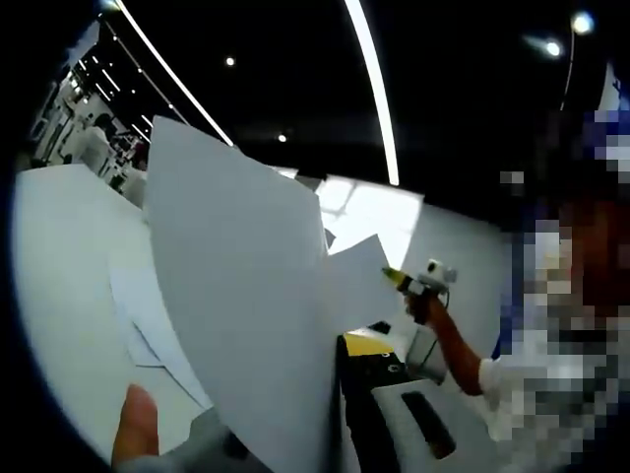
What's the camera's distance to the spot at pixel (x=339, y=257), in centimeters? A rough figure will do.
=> 40 cm.
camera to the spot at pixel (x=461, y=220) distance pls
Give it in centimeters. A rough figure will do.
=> 236 cm.
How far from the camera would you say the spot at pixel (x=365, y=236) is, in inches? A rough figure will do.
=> 112 in.
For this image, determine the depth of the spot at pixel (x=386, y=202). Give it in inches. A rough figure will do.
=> 117 in.
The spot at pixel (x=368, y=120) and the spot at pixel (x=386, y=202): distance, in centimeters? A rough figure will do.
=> 123 cm.
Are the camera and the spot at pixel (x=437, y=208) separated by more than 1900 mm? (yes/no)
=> Yes.
